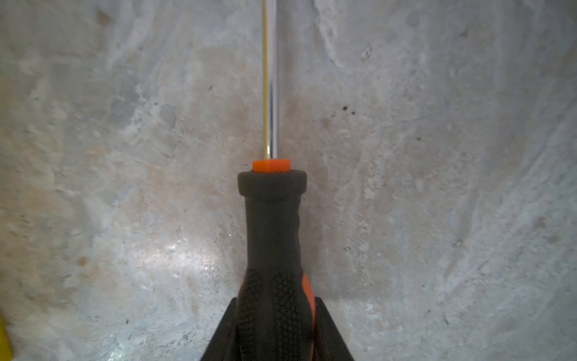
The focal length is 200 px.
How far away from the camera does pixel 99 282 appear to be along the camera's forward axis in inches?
3.85

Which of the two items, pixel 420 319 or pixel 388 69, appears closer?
pixel 388 69

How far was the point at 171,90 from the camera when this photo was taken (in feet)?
0.262

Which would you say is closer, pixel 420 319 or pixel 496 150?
pixel 496 150

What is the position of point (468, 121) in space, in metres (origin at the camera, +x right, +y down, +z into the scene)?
(0.081, -0.028, 0.087)

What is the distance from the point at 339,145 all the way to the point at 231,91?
4.9 cm

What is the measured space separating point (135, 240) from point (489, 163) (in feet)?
0.544

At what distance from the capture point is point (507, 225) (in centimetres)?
10.0

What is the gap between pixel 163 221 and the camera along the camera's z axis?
92 mm

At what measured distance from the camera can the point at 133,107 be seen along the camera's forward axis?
81mm

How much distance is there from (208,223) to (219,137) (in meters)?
0.037

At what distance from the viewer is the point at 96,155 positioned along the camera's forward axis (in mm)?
84

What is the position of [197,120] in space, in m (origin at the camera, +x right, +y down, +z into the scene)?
(-0.034, -0.026, 0.083)

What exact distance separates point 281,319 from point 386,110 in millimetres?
86

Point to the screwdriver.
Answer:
(271, 218)

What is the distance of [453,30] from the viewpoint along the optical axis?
7.9 centimetres

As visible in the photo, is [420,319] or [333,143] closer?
[333,143]

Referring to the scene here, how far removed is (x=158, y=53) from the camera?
0.252 ft
